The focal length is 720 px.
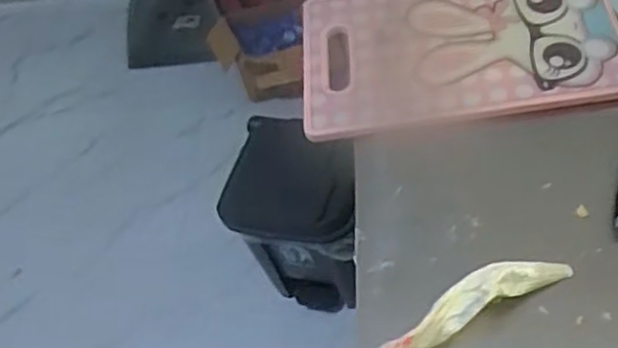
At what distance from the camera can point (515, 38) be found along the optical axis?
30.70 inches

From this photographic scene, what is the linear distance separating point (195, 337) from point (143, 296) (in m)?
0.151

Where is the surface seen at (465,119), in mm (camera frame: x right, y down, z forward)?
(160, -56, 726)

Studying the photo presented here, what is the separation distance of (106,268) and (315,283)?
1.728 ft

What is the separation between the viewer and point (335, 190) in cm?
117.8

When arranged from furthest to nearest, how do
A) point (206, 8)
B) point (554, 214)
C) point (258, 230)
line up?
point (206, 8) > point (258, 230) > point (554, 214)

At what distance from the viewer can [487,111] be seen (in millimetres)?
726

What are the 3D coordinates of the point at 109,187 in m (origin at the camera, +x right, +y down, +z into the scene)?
(-0.452, 0.030, 1.857)

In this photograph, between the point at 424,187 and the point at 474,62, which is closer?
the point at 424,187

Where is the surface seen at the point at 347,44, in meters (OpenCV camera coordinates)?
(0.045, -0.147, 0.823)

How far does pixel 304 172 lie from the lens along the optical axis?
3.998 feet

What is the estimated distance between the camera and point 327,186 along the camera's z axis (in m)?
1.197

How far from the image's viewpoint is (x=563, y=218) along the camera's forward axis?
2.099 ft

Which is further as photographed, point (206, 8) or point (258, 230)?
point (206, 8)

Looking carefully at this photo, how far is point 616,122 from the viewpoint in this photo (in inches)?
27.60

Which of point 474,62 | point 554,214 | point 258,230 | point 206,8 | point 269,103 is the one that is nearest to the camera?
point 554,214

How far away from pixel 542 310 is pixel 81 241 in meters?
1.353

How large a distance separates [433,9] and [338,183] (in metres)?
0.413

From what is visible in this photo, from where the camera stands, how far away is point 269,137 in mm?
1339

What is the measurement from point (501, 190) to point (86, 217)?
1.341m

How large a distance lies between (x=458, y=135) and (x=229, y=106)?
112.6cm

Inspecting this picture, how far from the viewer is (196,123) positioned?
1.819m

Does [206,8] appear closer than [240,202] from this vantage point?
No
